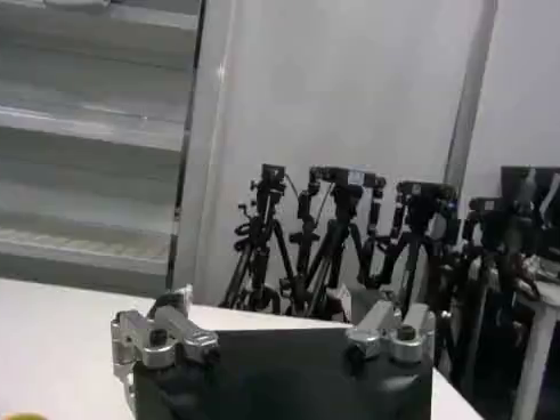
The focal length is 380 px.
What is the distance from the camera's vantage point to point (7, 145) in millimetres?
1359

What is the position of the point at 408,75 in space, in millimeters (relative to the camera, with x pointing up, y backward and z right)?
(574, -1658, 551)

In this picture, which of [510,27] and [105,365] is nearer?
[105,365]

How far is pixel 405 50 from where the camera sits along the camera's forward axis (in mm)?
1647

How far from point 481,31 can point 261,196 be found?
49.53 inches

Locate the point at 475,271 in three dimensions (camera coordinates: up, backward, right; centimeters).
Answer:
(-21.4, -134.9, 68.2)

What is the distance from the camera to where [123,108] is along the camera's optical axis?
4.640ft

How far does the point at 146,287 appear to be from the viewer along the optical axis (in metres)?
1.431

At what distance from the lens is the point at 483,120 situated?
5.588 feet

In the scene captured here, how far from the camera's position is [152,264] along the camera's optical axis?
3.457 ft

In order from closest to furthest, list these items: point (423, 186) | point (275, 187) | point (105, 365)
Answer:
point (105, 365), point (275, 187), point (423, 186)

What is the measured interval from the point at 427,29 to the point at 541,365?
1.347 metres

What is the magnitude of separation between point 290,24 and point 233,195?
2.462 ft

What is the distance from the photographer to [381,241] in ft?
4.645

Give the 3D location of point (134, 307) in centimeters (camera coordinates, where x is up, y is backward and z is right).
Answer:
(-15.8, -59.7, -23.7)

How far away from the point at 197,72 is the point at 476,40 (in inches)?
52.41

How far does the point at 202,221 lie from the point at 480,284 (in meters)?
1.053

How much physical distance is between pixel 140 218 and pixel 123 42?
624 millimetres

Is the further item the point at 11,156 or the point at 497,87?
the point at 497,87

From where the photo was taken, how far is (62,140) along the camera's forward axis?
4.500 ft

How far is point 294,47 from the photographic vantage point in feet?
5.243

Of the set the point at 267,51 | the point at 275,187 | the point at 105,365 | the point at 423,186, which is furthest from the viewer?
the point at 267,51
